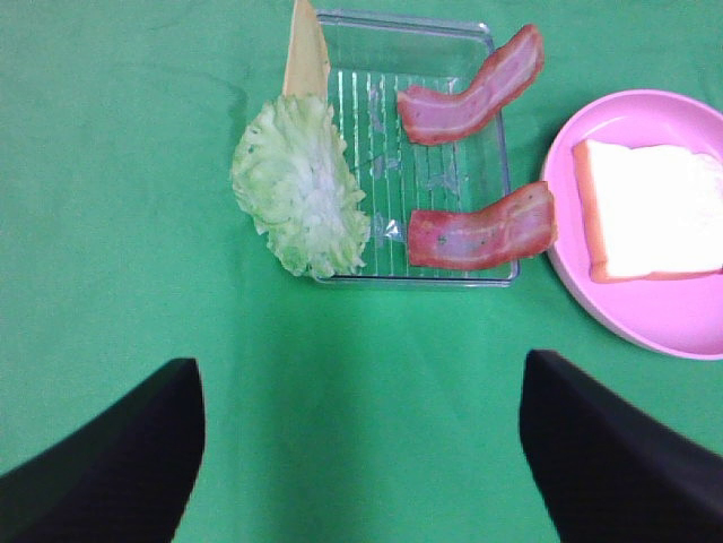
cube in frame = no
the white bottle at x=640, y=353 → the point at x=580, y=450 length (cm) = no white bottle visible
